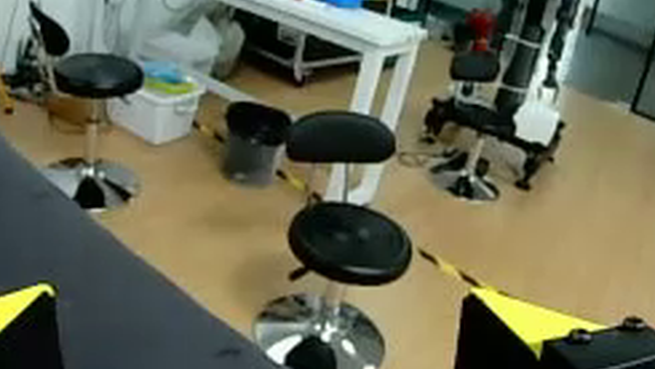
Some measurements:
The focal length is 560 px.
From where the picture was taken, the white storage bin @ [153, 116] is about 237cm away.
